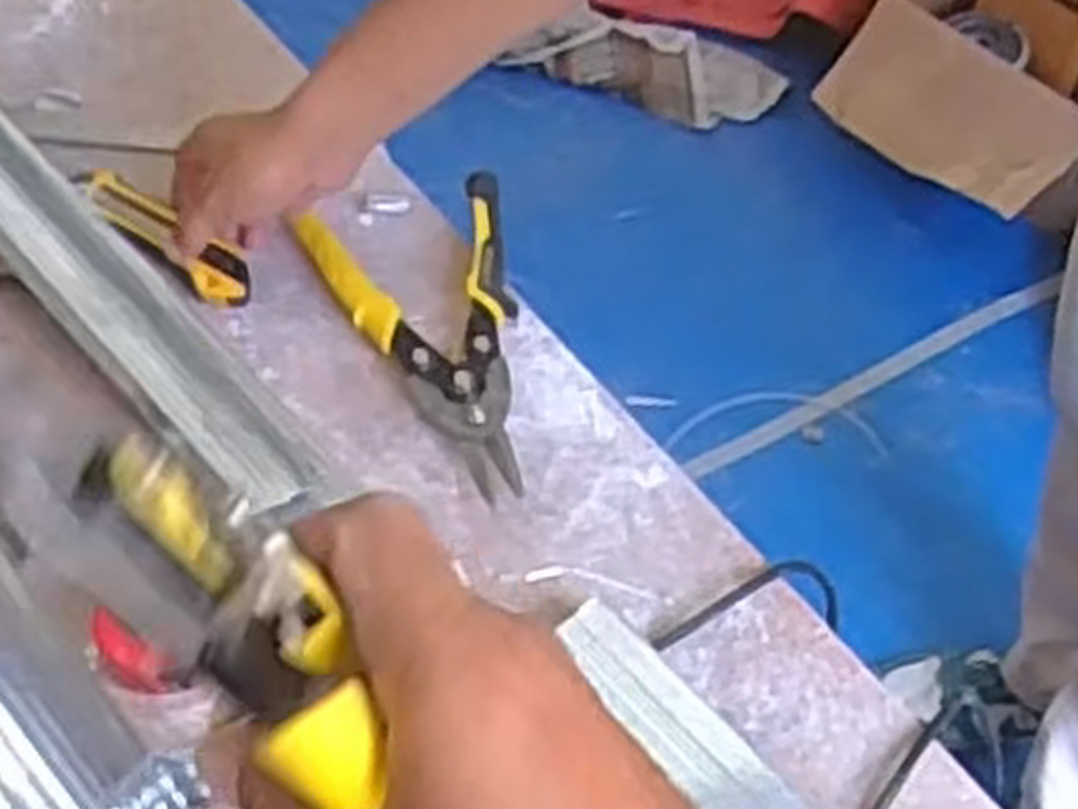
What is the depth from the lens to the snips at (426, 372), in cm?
88.9
